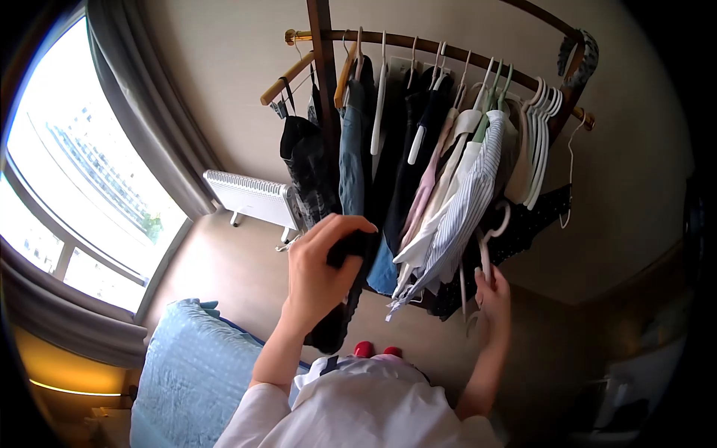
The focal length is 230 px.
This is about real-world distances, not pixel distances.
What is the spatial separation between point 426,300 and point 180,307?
4.314ft

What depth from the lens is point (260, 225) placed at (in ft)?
5.662

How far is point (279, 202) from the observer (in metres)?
1.357

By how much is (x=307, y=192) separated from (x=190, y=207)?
144.2cm

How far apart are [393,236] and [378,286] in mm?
357

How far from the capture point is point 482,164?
312 mm

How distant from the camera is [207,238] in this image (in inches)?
65.78

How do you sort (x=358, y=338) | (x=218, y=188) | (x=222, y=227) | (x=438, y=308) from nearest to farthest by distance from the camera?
1. (x=438, y=308)
2. (x=358, y=338)
3. (x=218, y=188)
4. (x=222, y=227)

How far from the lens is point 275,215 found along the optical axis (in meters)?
1.499

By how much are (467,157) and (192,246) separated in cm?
203.0

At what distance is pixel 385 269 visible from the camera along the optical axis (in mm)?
784

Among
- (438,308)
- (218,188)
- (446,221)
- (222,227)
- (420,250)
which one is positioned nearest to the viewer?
(446,221)

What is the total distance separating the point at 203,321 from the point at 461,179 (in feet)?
3.681

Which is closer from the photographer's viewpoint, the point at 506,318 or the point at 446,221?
the point at 506,318

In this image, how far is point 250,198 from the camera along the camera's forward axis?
4.708ft

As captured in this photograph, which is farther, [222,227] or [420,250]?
[222,227]

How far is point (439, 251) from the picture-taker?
45.8 centimetres

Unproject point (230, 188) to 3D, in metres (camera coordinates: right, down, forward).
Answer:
(-0.813, -0.282, 1.411)

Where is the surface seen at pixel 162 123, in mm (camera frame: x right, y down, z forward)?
(-1221, -699, 1015)

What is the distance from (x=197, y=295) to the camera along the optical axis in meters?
1.453

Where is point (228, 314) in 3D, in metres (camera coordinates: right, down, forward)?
(-0.874, 0.612, 1.425)

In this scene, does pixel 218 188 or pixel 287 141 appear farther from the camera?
pixel 218 188

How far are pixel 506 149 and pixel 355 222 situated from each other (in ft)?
1.344
